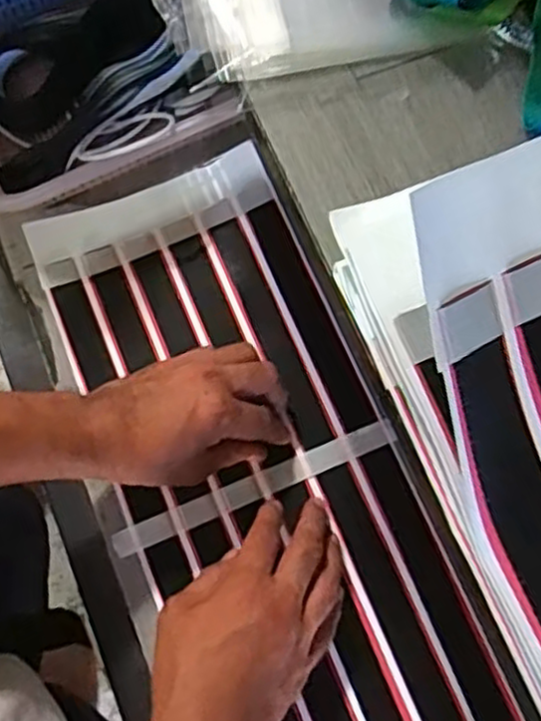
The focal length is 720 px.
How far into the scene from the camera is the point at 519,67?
31.7 cm

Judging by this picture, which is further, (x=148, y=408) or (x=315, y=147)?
(x=148, y=408)

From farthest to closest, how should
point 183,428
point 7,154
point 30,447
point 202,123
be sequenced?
point 7,154 > point 202,123 > point 183,428 > point 30,447

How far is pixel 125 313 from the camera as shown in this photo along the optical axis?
0.60m

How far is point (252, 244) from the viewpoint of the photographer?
60.0cm

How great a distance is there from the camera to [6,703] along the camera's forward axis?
0.47 metres

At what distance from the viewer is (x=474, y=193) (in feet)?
0.76

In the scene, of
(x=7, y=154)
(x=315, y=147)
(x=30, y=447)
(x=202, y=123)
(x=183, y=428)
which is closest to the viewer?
(x=315, y=147)

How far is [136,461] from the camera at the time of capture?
474mm

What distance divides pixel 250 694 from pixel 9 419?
211 millimetres

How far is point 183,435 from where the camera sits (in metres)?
0.48

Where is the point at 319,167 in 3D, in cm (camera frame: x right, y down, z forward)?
(2.0, -8.2, 30.0)

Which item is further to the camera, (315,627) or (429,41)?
(315,627)

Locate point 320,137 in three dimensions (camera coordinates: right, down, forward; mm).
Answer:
(21, -96, 303)

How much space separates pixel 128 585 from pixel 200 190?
320 millimetres

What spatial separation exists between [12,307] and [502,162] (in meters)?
0.47

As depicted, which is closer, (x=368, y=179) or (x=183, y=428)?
(x=368, y=179)

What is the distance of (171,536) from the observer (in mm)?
554

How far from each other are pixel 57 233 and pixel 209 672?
352 millimetres

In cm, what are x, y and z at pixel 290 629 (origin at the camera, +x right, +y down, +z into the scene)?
(1.2, 16.4, 45.8)

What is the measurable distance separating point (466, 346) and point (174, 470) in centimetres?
30.0

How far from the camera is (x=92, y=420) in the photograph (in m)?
0.46

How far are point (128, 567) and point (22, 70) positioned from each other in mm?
421
